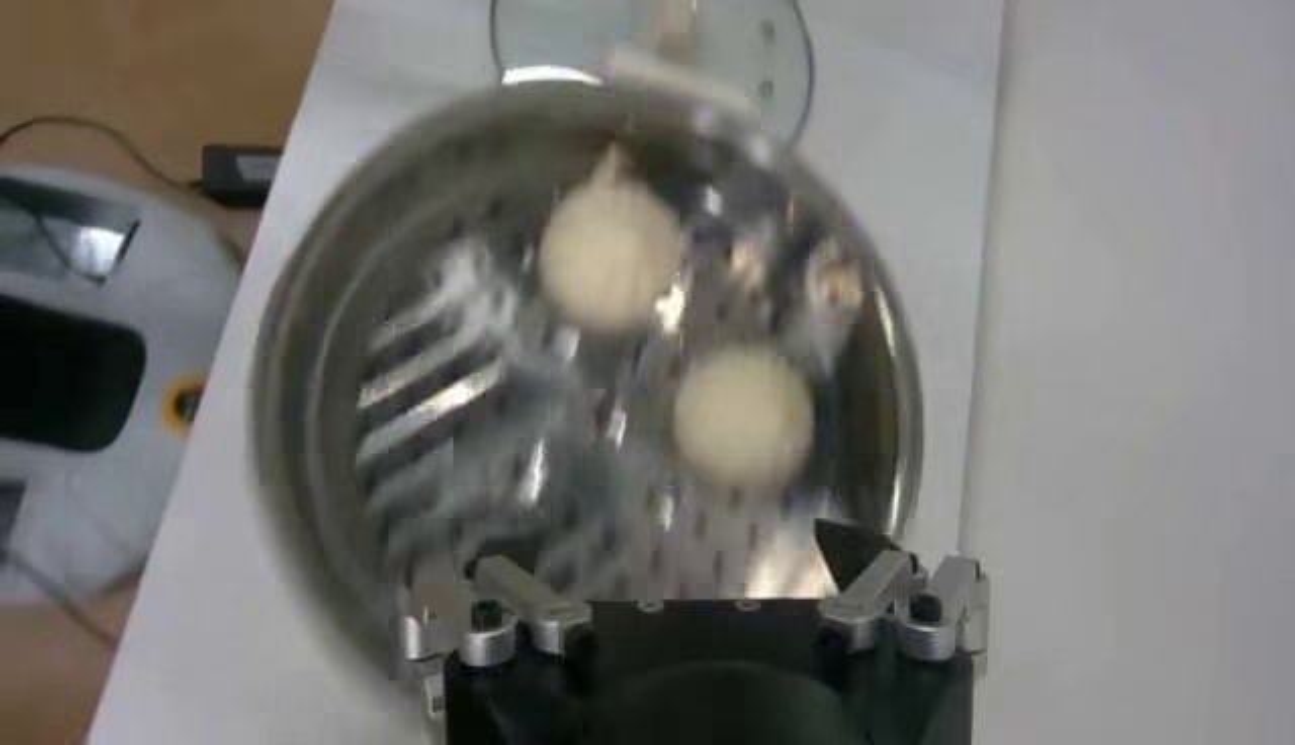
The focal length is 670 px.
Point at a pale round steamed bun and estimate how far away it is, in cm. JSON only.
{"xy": [743, 407], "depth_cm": 33.3}
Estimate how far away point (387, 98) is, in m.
0.510
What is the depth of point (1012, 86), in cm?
64.4
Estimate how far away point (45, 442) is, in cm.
82.1
